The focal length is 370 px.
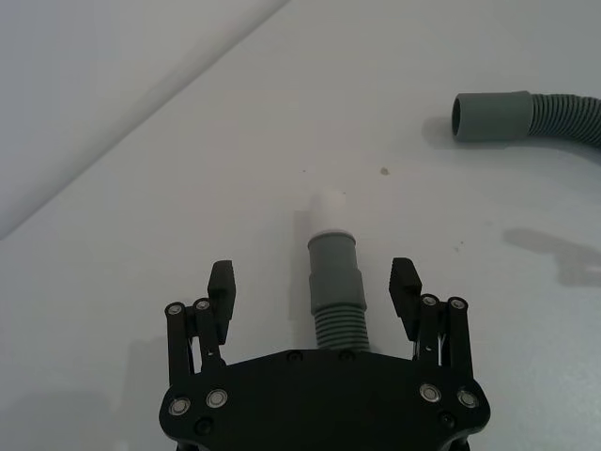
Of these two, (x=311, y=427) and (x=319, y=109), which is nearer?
(x=311, y=427)

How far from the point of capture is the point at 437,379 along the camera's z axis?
0.329 ft

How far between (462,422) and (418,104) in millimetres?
217

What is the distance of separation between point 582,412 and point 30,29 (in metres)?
0.347

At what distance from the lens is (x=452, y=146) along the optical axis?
23.6cm

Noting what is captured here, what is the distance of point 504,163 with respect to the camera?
0.227m

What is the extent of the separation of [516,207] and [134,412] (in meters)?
0.233

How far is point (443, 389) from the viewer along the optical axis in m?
0.097

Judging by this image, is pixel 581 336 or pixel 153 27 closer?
pixel 581 336

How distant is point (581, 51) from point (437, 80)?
0.407 ft

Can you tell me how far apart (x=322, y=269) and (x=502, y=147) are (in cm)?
15.3

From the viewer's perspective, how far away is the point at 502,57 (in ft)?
0.915

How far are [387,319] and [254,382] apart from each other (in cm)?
9.8

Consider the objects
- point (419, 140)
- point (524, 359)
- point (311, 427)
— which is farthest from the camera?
point (419, 140)

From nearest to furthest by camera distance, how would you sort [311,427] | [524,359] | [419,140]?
[311,427] < [524,359] < [419,140]

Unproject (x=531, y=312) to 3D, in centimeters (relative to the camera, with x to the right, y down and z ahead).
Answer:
(11.5, 4.2, 18.1)

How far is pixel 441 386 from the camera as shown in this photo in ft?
0.322

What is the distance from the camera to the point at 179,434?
3.52 inches

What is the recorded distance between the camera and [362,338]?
158mm

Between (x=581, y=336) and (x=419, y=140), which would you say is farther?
(x=419, y=140)

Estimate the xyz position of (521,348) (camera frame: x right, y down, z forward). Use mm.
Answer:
(105, 57, 173)

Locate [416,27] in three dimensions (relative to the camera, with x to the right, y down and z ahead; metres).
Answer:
(0.095, -0.162, 0.298)

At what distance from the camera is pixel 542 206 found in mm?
212
